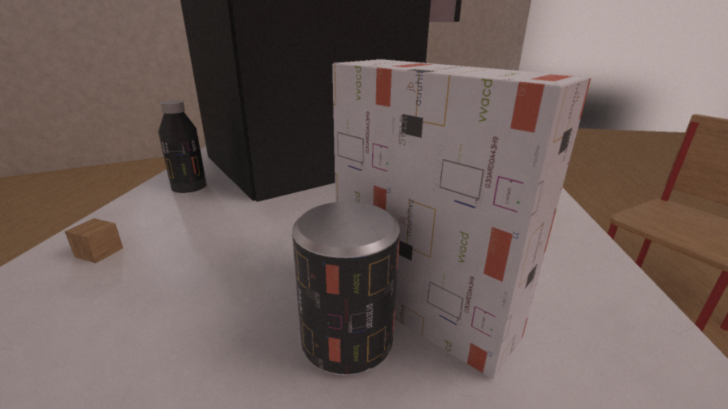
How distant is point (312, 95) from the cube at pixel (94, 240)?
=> 317 mm.
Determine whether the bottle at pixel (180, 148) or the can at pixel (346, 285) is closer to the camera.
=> The can.
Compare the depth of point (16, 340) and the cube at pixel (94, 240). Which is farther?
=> The cube at pixel (94, 240).
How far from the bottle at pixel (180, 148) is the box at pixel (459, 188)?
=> 447 mm.
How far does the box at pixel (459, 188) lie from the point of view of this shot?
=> 239 mm.
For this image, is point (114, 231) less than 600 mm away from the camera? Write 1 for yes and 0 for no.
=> 1
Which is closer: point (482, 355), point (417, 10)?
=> Point (482, 355).
